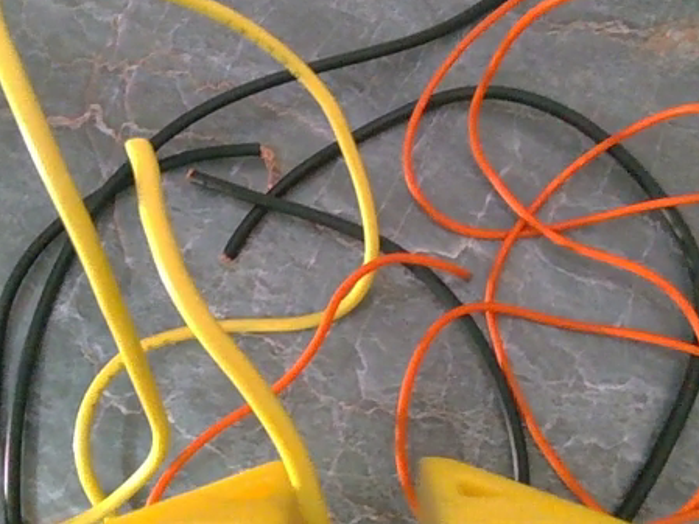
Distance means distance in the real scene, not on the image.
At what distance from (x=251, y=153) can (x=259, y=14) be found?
1.68 inches

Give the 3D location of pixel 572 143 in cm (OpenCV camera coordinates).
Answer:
(5.2, -2.8, 14.0)

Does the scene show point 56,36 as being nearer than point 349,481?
No

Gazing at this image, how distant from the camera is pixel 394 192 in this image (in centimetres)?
14.5

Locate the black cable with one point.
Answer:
[281,201]

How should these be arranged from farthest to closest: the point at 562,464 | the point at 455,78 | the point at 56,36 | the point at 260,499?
the point at 56,36 > the point at 455,78 > the point at 562,464 > the point at 260,499

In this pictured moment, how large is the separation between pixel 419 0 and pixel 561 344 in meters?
0.094

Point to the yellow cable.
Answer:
(172, 248)

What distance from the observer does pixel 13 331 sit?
0.152 metres

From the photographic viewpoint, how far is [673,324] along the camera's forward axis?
0.127m

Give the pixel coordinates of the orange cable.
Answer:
(607, 232)

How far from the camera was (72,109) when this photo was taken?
166mm

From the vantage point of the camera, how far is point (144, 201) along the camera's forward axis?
0.075m

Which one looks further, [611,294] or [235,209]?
[235,209]

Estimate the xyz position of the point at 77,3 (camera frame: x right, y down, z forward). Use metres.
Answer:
(-0.078, -0.074, 0.175)

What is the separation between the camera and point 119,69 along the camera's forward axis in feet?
0.547

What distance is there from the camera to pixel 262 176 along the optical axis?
0.498 feet

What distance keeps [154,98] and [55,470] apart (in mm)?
95

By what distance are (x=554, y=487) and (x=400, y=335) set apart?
0.146ft

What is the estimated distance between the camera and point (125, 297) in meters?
0.150
